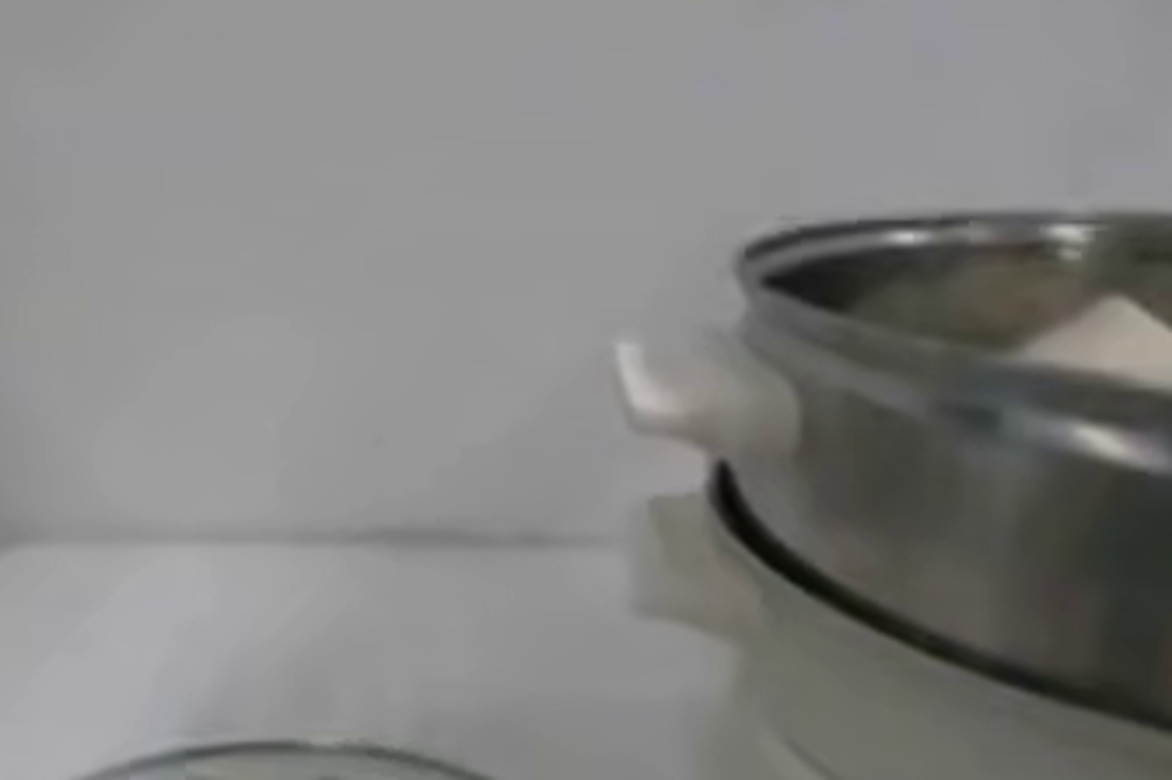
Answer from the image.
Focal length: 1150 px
[request] Measure the width of the white handle at (x=711, y=396) from the image. Give it in inches. No need to be exact. Return JSON.
[reply] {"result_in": 2}
